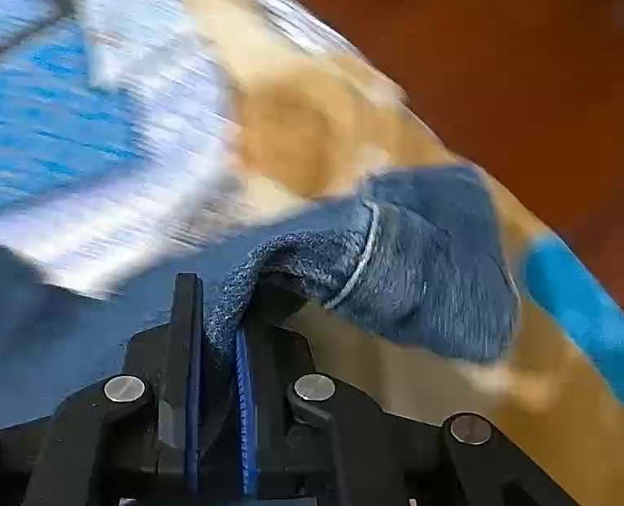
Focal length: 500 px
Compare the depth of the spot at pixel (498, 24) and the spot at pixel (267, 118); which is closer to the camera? the spot at pixel (267, 118)
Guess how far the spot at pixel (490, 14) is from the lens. 95.2cm
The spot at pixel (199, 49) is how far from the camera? 42.1cm
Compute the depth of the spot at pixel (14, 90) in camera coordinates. 46.7cm
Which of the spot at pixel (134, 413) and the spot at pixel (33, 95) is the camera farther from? the spot at pixel (33, 95)
